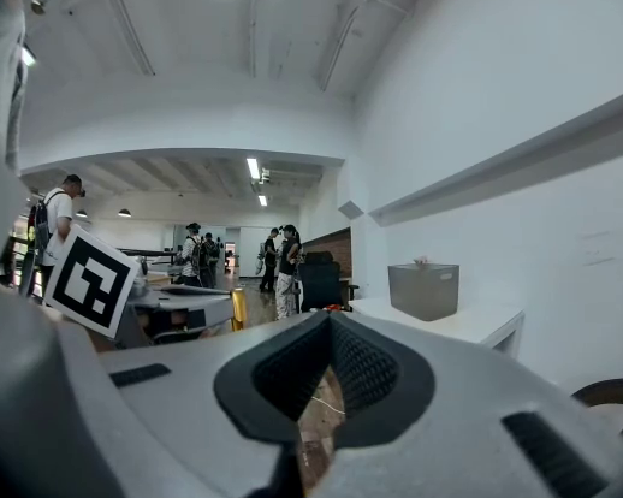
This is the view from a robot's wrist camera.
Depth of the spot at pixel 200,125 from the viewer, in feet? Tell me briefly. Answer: I'd say 5.2 feet.
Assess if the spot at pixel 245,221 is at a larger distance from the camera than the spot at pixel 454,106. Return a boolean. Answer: true
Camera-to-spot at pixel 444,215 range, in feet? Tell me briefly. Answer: Maybe 3.2 feet.
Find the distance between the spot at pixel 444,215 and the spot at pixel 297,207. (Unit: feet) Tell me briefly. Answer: Best guess: 17.9 feet.
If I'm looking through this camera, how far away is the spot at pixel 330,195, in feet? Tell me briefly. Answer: It's about 10.7 feet away.
